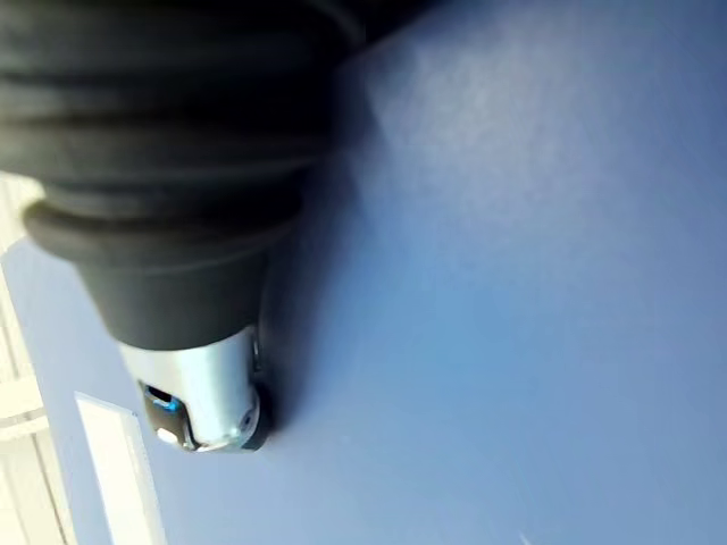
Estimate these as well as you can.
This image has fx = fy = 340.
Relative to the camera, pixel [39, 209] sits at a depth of 6.5 centimeters.
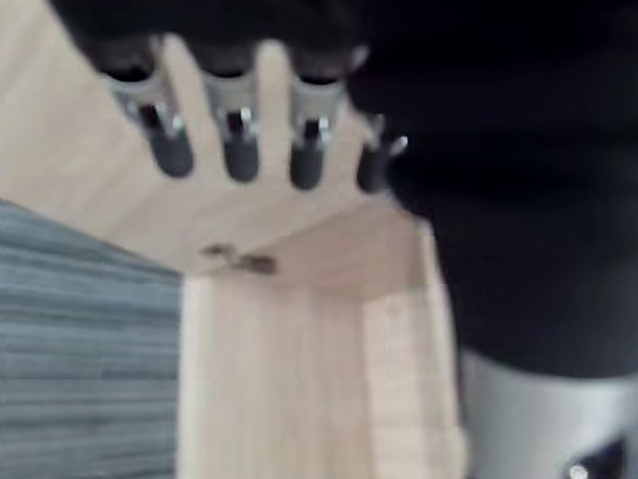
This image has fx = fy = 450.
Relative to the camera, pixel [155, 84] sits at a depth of 11.9 centimeters.
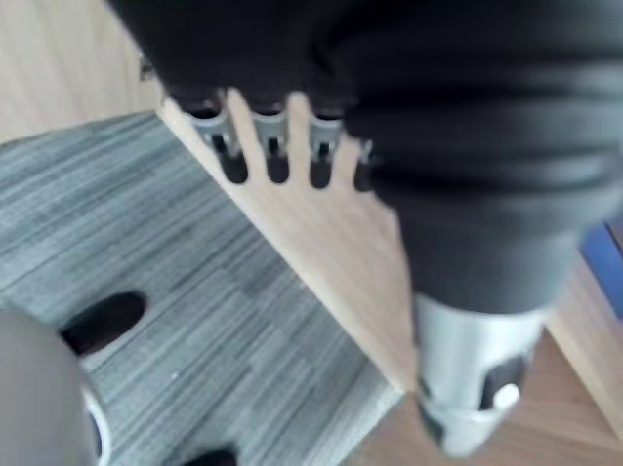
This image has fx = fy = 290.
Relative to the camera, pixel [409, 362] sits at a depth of 72.4 centimeters.
